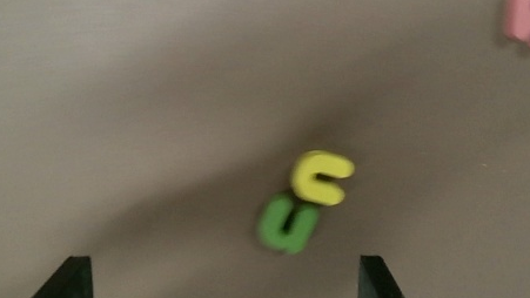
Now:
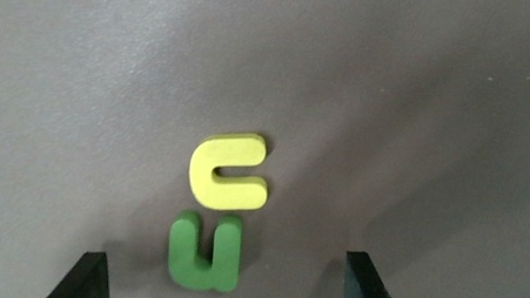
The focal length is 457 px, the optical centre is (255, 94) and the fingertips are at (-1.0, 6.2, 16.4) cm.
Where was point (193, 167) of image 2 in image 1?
[299, 168]
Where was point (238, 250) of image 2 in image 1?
[312, 228]
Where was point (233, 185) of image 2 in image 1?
[321, 187]
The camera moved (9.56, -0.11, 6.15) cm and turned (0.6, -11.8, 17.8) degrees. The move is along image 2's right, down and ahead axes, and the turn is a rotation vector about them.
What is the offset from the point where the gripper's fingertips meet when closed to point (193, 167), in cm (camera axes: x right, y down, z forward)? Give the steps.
In image 1: (299, 168)
Lens distortion: small
With the camera's turn undone = (299, 168) rotated by (-0.6, 11.8, -17.8) degrees = (419, 144)
Parallax in x = 419 − 193 = 226 px
Pixels from centre = 419 − 255 = 164 px
Depth = (focal length × move right − pixels from centre × move ahead) ÷ parallax = (457 × 9.56 − 164 × 6.15) ÷ 226 = (4368.92 − 1008.6) ÷ 226 = 3360.32 ÷ 226 = 14.9 cm
Right of the camera = (x − centre x) × depth ÷ focal length = (193 − 255) × 14.9 ÷ 457 = -2.0 cm
Down from the camera = (y − centre y) × depth ÷ focal length = (167 − 94) × 14.9 ÷ 457 = 2.4 cm
From the fingertips = (right, down, depth) − fingertips = (-2.0, 2.4, 14.9) − (-1.0, 6.2, 16.4) = (-1.0, -3.8, -1.5) cm
Between the fingers? no
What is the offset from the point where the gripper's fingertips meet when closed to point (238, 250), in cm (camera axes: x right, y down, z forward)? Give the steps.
In image 1: (312, 228)
Lens distortion: small
With the camera's turn undone = (312, 228) rotated by (-0.6, 11.8, -17.8) degrees = (453, 201)
Parallax in x = 453 − 238 = 215 px
Pixels from centre = 453 − 255 = 198 px
Depth = (focal length × move right − pixels from centre × move ahead) ÷ parallax = (457 × 9.56 − 198 × 6.15) ÷ 215 = (4368.92 − 1217.7) ÷ 215 = 3151.22 ÷ 215 = 14.7 cm
Right of the camera = (x − centre x) × depth ÷ focal length = (238 − 255) × 14.7 ÷ 457 = -0.5 cm
Down from the camera = (y − centre y) × depth ÷ focal length = (250 − 94) × 14.7 ÷ 457 = 5.0 cm
From the fingertips = (right, down, depth) − fingertips = (-0.5, 5.0, 14.7) − (-1.0, 6.2, 16.4) = (0.5, -1.2, -1.7) cm
Between the fingers? maybe
